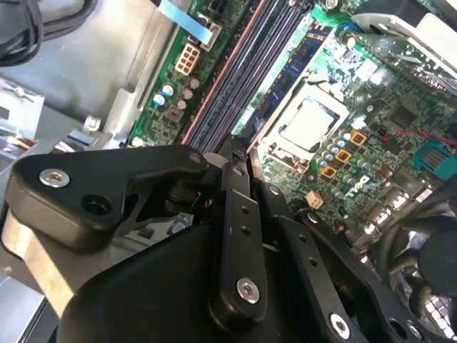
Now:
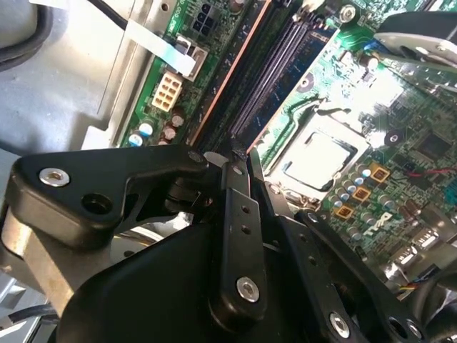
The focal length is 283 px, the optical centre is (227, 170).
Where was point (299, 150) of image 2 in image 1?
[292, 114]
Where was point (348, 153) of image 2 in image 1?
[332, 119]
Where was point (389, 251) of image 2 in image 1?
[367, 213]
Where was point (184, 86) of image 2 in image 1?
[201, 56]
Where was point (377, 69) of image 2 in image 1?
[355, 47]
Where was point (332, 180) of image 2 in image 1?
[319, 142]
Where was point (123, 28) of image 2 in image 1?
[157, 5]
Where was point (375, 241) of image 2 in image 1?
[355, 202]
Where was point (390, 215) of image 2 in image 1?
[368, 178]
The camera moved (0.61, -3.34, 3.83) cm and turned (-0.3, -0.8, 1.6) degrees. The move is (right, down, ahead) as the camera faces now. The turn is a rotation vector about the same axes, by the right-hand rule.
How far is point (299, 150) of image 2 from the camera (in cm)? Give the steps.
In image 1: (292, 114)
Lens distortion: small
With the camera's turn undone = (292, 114) rotated by (0.3, 0.8, -1.6) degrees = (295, 110)
Shift in y = 110 - 150 = -40 px
Pixels from centre = 110 - 170 = -60 px
Depth = (focal length * move down - pixels from centre * move ahead) / shift = (283 * (-3.34) - (-60) * 3.83) / (-40) = (-945.22 - (-229.8)) / (-40) = -715.42 / (-40) = 17.9 cm
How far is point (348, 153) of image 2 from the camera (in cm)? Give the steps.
In image 1: (332, 119)
Lens distortion: small
With the camera's turn undone = (332, 119) rotated by (0.3, 0.8, -1.6) degrees = (335, 114)
Shift in y = 114 - 153 = -39 px
Pixels from centre = 114 - 170 = -56 px
Depth = (focal length * move down - pixels from centre * move ahead) / shift = (283 * (-3.34) - (-56) * 3.83) / (-39) = (-945.22 - (-214.48)) / (-39) = -730.74 / (-39) = 18.7 cm
